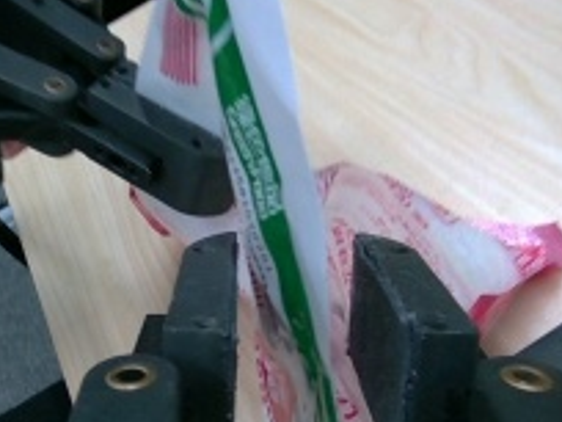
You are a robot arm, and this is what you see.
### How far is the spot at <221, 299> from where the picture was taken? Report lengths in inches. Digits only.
3.1

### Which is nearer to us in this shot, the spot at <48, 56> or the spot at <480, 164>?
spot at <48, 56>

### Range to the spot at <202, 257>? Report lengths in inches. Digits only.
3.7

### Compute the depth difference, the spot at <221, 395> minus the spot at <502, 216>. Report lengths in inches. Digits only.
-7.1

